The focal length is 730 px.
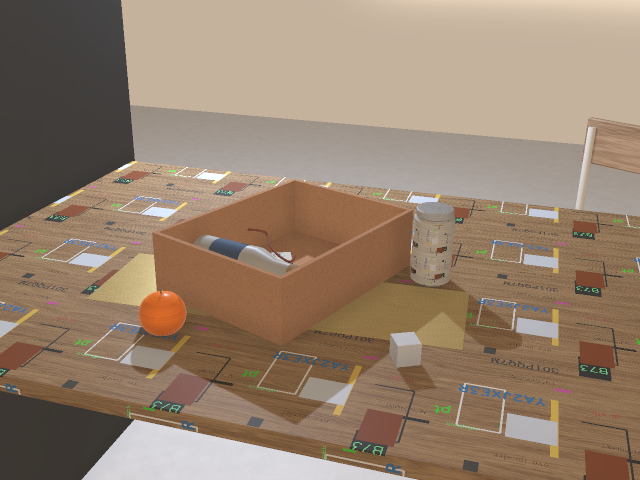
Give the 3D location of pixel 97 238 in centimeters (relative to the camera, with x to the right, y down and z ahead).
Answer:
(-48.0, -0.3, 158.0)

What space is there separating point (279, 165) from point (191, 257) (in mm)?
3649

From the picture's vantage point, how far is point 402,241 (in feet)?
4.674

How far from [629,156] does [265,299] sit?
179.4 cm

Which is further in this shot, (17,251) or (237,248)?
(17,251)

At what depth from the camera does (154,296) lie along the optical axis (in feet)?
3.881

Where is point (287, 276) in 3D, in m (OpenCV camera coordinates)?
(-0.051, 0.057, 1.146)

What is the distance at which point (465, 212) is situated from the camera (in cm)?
176.3

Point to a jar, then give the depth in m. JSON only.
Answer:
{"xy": [432, 244], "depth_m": 1.346}

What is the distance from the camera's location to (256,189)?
74.63 inches

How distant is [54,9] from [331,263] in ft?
3.175

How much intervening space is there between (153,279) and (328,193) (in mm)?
403

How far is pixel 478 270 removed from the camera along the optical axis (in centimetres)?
145.9

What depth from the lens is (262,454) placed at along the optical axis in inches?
85.63

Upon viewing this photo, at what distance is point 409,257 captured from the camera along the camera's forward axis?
1.466 meters

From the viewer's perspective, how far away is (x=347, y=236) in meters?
1.541

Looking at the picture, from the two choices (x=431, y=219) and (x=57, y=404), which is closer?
(x=431, y=219)

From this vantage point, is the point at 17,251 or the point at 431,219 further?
the point at 17,251
